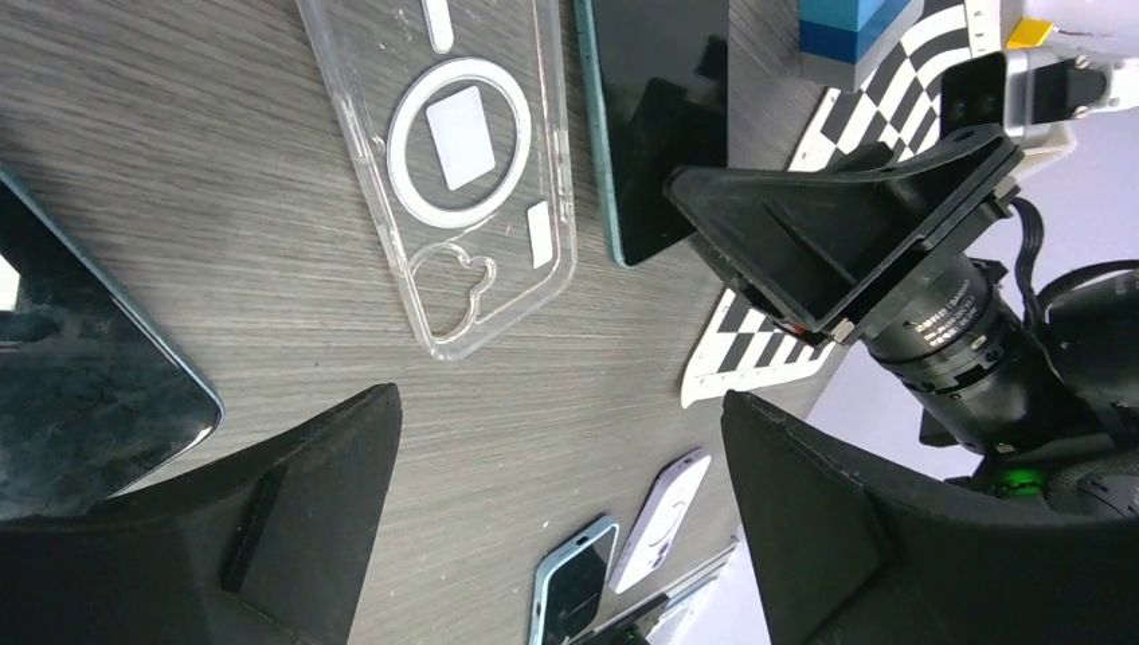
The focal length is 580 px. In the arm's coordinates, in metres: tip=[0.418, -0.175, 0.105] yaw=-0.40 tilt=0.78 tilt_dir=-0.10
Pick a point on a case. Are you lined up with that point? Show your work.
Case: pixel (441, 70)
Spot straight below the gripper: (388, 267)
Offset right in the image ≈ 0.028 m
Offset up in the image ≈ 0.060 m
Image right, in the arm's axes = (cos(yaw), sin(yaw)) = (cos(-0.40), sin(-0.40)) = (0.921, -0.389)
Image up, in the arm's axes = (-sin(yaw), cos(yaw)) = (0.389, 0.921)
Move = offset right * image right + offset up * image up = 0.028 * (0.921, -0.389) + 0.060 * (0.389, 0.921) = (0.049, 0.044) m
New position = tip + move = (0.418, -0.175) + (0.049, 0.044) = (0.467, -0.131) m
Length of the move = sqrt(0.049^2 + 0.044^2) = 0.066 m
Lined up (within 0.02 m)? 0.066 >= 0.02, so no
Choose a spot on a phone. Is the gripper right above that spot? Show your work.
Phone: pixel (654, 66)
Spot straight below the gripper: (388, 267)
Offset right in the image ≈ 0.113 m
Offset up in the image ≈ 0.049 m
Image right, in the arm's axes = (cos(yaw), sin(yaw)) = (cos(-0.40), sin(-0.40)) = (0.921, -0.389)
Image up, in the arm's axes = (-sin(yaw), cos(yaw)) = (0.389, 0.921)
Move = offset right * image right + offset up * image up = 0.113 * (0.921, -0.389) + 0.049 * (0.389, 0.921) = (0.123, 0.001) m
New position = tip + move = (0.418, -0.175) + (0.123, 0.001) = (0.541, -0.174) m
Length of the move = sqrt(0.123^2 + 0.001^2) = 0.123 m
Lined up (within 0.02 m)? 0.123 >= 0.02, so no
